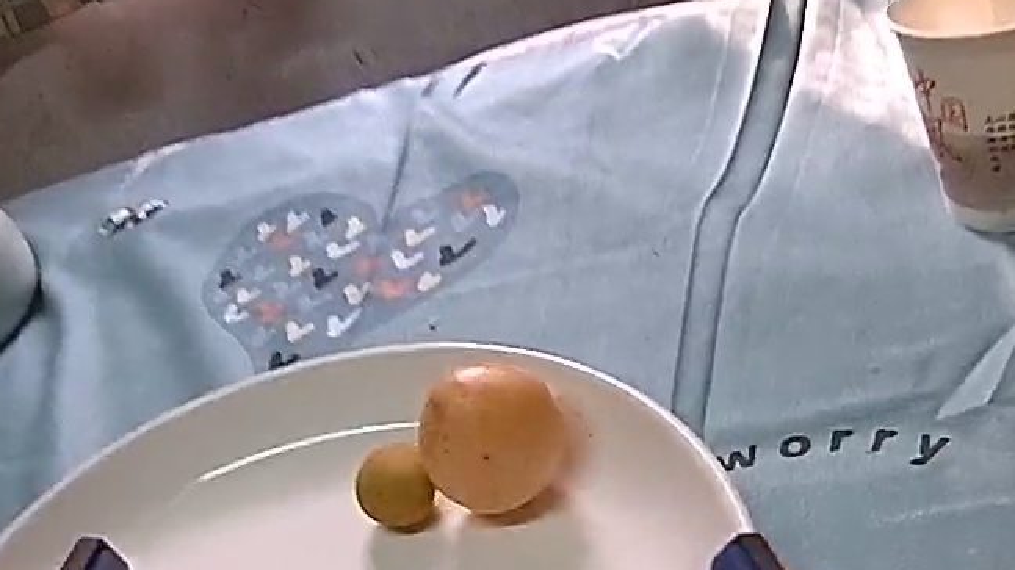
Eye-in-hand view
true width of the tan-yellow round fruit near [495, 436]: 46 millimetres
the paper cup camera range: 287 millimetres
